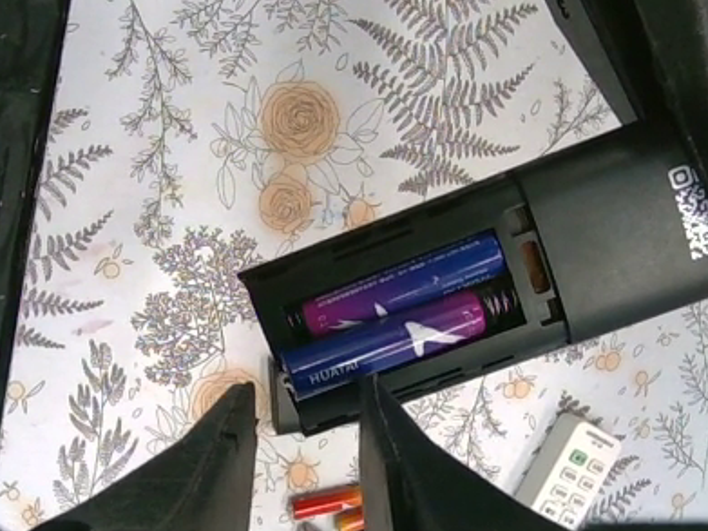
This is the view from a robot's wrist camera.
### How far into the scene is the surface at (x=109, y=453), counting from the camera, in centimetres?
34.3 centimetres

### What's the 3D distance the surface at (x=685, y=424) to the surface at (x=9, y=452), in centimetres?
38.6 centimetres

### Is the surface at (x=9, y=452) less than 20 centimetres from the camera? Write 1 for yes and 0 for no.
0

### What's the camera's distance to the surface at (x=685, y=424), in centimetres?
44.2 centimetres

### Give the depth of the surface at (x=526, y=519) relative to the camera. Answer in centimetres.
7.8 centimetres

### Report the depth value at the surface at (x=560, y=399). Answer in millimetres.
414 millimetres

